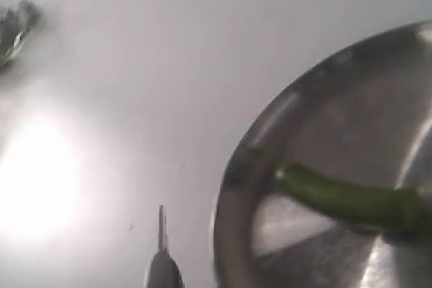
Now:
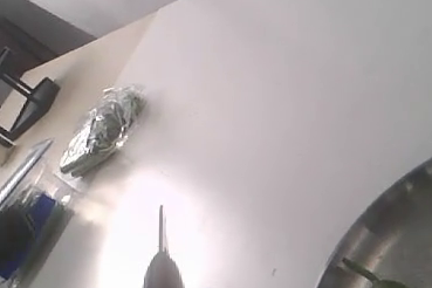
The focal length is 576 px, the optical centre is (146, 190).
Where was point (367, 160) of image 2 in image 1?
[270, 61]
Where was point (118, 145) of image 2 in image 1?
[13, 55]
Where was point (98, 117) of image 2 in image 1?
out of view
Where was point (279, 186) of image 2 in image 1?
[186, 88]
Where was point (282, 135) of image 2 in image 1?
[189, 40]
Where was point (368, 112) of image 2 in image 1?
[272, 17]
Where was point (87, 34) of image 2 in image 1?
out of view
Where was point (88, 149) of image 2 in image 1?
out of view
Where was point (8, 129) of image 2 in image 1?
out of view
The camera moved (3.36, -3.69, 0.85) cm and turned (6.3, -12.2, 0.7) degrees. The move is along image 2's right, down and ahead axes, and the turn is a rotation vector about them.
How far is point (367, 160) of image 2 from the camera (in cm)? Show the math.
Match in image 1: (270, 61)
Lens distortion: small
Corrected for the turn = (270, 61) rotated by (-6.3, 12.2, -0.7) degrees = (402, 117)
Shift in y = 117 - 160 = -43 px
Pixels from centre = 117 - 190 = -73 px
Depth = (focal length * move down - pixels from centre * move ahead) / shift = (576 * (-3.69) - (-73) * 0.85) / (-43) = (-2125.44 - (-62.05)) / (-43) = -2063.39 / (-43) = 48.0 cm
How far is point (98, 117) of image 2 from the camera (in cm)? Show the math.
Match in image 1: out of view, so can't triangulate
Depth by eye ≈ 94.1 cm
